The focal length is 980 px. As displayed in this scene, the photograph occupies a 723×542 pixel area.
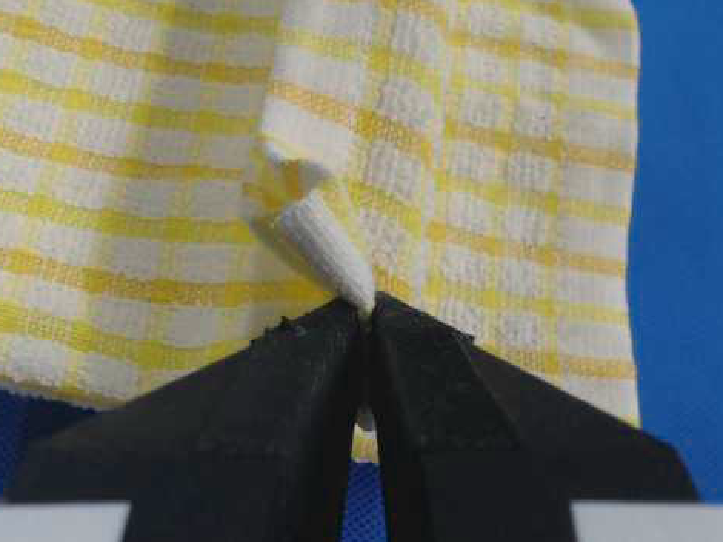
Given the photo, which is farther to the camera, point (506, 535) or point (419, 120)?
point (419, 120)

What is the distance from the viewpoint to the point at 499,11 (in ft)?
0.780

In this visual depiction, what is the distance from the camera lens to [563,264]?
21.3 cm

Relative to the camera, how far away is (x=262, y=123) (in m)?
0.209

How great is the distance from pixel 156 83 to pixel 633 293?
0.384ft

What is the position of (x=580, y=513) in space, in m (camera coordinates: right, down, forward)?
(0.017, 0.019, 0.078)

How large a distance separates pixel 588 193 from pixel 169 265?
3.73 inches

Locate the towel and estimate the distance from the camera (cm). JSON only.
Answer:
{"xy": [328, 237], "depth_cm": 14.0}

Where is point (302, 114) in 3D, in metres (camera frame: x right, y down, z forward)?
(-0.013, -0.034, 0.212)

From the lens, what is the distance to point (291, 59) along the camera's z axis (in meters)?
0.218

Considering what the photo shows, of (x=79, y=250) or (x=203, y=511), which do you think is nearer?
(x=203, y=511)

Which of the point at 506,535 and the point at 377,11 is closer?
the point at 506,535

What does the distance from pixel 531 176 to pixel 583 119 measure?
0.069 ft

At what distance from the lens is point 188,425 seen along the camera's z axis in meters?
0.098

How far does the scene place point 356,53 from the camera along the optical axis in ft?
0.726

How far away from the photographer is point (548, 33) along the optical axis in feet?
0.777

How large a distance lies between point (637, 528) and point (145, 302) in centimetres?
13.3

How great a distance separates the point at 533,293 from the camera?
0.683 feet
